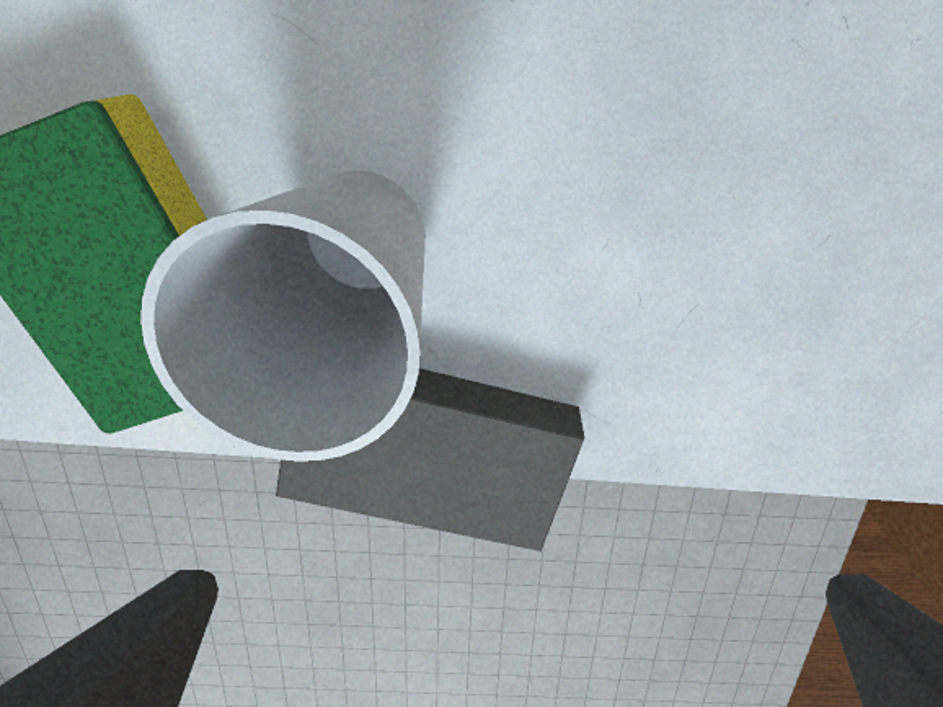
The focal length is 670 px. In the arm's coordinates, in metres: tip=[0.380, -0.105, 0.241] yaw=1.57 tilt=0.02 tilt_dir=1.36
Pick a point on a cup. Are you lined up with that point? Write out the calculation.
Cup: pixel (294, 317)
Where the gripper would land: (513, 250)
Gap right in the image ≈ -0.076 m
Gap up in the image ≈ -0.011 m
Image right, in the arm's axes = (cos(yaw), sin(yaw)) = (cos(1.57), sin(1.57)) = (0.001, 1.000)
Image up, in the arm's axes = (-sin(yaw), cos(yaw)) = (-1.000, 0.001)
Move = gap right × image right + gap up × image up = -0.076 × (0.001, 1.000) + (-0.011) × (-1.000, 0.001) = (0.011, -0.076) m
Target = tip + move = (0.380, -0.105) + (0.011, -0.076) = (0.391, -0.181) m
Distance to move = √(0.011² + (-0.076)²) = 0.077 m
Lined up (within 0.02 m)? 0.077 ≥ 0.02, so no
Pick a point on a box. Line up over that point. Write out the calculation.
Box: pixel (456, 464)
Where the gripper would land: (513, 250)
Gap right in the image ≈ -0.024 m
Gap up in the image ≈ -0.083 m
Image right, in the arm's axes = (cos(yaw), sin(yaw)) = (cos(1.57), sin(1.57)) = (0.001, 1.000)
Image up, in the arm's axes = (-sin(yaw), cos(yaw)) = (-1.000, 0.001)
Move = gap right × image right + gap up × image up = -0.024 × (0.001, 1.000) + (-0.083) × (-1.000, 0.001) = (0.083, -0.024) m
Target = tip + move = (0.380, -0.105) + (0.083, -0.024) = (0.463, -0.129) m
Distance to move = √(0.083² + (-0.024)²) = 0.086 m
Already lined up (within 0.02 m)? 0.086 ≥ 0.02, so no
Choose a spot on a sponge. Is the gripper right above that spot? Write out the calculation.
Sponge: pixel (90, 247)
Where the gripper would land: (513, 250)
Gap right in the image ≈ -0.146 m
Gap up in the image ≈ 0.010 m
Image right, in the arm's axes = (cos(yaw), sin(yaw)) = (cos(1.57), sin(1.57)) = (0.001, 1.000)
Image up, in the arm's axes = (-sin(yaw), cos(yaw)) = (-1.000, 0.001)
Move = gap right × image right + gap up × image up = -0.146 × (0.001, 1.000) + 0.010 × (-1.000, 0.001) = (-0.010, -0.146) m
Target = tip + move = (0.380, -0.105) + (-0.010, -0.146) = (0.370, -0.251) m
Distance to move = √((-0.010)² + (-0.146)²) = 0.146 m
Lined up (within 0.02 m)? 0.146 ≥ 0.02, so no
